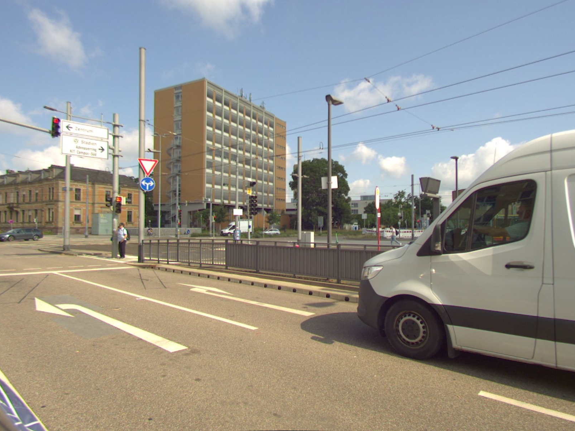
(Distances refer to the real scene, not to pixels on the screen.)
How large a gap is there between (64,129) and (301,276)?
11.5 meters

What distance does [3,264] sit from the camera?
46.7 ft

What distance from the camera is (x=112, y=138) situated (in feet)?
51.5

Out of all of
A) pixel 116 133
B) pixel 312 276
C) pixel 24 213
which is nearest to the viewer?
pixel 312 276

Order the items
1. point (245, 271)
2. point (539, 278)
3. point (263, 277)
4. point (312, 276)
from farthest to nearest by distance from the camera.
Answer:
point (245, 271) → point (263, 277) → point (312, 276) → point (539, 278)

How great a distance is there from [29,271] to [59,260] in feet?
16.8

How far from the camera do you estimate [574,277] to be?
3.32 metres

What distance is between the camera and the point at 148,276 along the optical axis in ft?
37.9

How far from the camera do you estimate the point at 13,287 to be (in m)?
8.82

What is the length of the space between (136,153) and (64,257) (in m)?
7.00

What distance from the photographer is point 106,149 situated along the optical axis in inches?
611

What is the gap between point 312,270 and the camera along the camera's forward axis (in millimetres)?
9241

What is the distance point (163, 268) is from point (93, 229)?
70800 millimetres

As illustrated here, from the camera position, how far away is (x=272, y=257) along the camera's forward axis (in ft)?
33.4

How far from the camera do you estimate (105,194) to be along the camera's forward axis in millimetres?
76607

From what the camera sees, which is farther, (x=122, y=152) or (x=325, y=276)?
(x=122, y=152)

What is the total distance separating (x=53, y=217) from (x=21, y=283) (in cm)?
7249

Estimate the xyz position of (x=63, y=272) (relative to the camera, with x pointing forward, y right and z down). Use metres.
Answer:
(12.11, -7.57, 1.87)

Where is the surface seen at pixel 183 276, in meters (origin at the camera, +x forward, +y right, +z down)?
(11.73, -3.41, 1.95)

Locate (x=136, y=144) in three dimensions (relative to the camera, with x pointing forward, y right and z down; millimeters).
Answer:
(16683, -7057, -3193)

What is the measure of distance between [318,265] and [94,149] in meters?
11.5

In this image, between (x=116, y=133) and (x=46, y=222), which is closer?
(x=116, y=133)

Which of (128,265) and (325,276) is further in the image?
(128,265)
